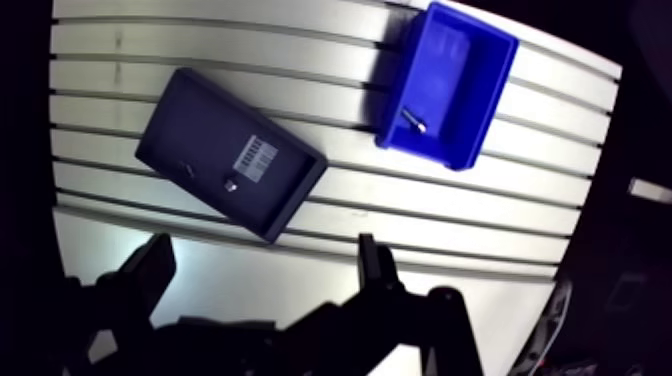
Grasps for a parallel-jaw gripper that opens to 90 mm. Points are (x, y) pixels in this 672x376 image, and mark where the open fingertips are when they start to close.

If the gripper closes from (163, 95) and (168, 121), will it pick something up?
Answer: No

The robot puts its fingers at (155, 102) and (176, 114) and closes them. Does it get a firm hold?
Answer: Yes

